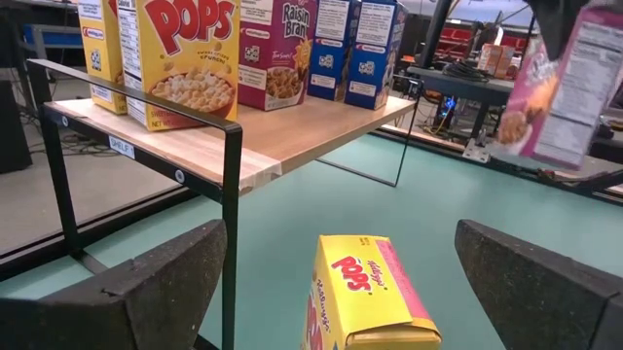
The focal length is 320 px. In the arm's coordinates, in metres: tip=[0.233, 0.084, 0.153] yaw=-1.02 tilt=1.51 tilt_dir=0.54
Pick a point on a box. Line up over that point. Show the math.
Box: pixel (370, 291)
Spot straight below the gripper: below the picture
Offset right in the picture ≈ 0.021 m
Offset up in the picture ≈ 0.019 m
Picture right, in the arm's axes = (cos(yaw), sin(yaw)) = (cos(-1.02), sin(-1.02)) = (0.523, -0.852)
Picture up, in the arm's axes = (-sin(yaw), cos(yaw)) = (0.852, 0.523)
Move = offset right × picture right + offset up × picture up = 0.021 × (0.523, -0.852) + 0.019 × (0.852, 0.523) = (0.027, -0.008) m
New position = tip + move = (0.233, 0.084) + (0.027, -0.008) = (0.260, 0.076) m
Distance to move = √(0.027² + (-0.008)²) = 0.028 m
Lined up before moving (within 0.02 m)? 0.028 ≥ 0.02, so no
